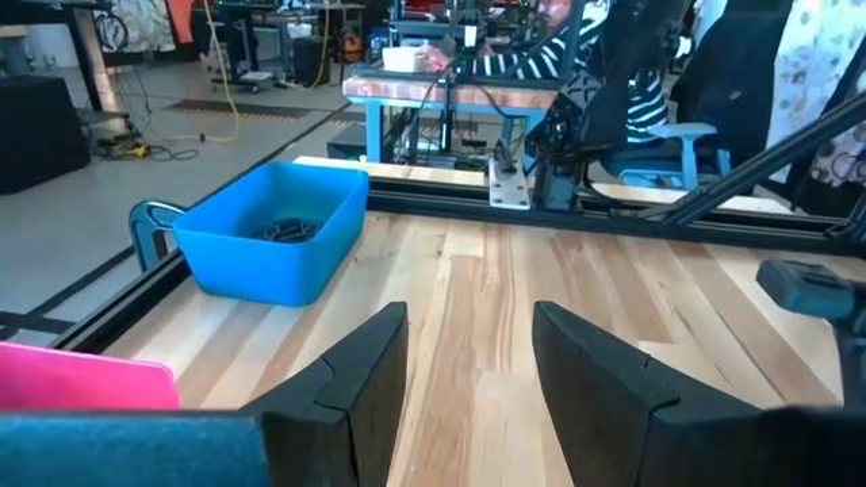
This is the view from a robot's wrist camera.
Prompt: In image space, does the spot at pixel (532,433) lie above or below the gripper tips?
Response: Below.

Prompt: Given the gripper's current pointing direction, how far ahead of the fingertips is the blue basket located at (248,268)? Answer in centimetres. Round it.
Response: ~24 cm.

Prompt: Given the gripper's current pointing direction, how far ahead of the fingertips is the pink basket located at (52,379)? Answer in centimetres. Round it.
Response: ~10 cm.

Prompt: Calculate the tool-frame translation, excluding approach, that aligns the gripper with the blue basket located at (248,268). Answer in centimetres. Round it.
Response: Left by 17 cm / down by 8 cm.

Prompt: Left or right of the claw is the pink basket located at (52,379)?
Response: Left.

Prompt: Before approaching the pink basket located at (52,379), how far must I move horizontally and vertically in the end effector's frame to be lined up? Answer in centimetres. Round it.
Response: Left by 22 cm / down by 9 cm.

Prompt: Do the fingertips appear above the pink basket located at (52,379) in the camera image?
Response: Yes.

